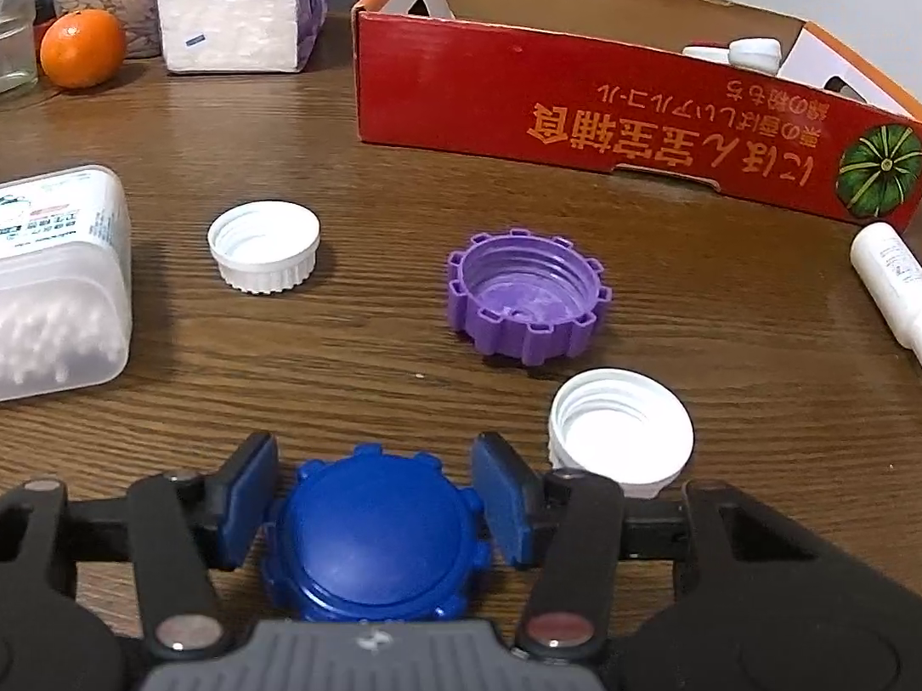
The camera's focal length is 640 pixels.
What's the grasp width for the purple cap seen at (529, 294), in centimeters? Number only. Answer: 5.2
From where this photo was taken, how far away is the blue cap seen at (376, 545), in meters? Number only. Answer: 0.125
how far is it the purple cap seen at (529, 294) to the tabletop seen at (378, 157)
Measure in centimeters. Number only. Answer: 13.5
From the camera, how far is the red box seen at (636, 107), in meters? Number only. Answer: 0.277
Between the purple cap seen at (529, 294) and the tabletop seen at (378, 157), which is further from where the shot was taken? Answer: tabletop
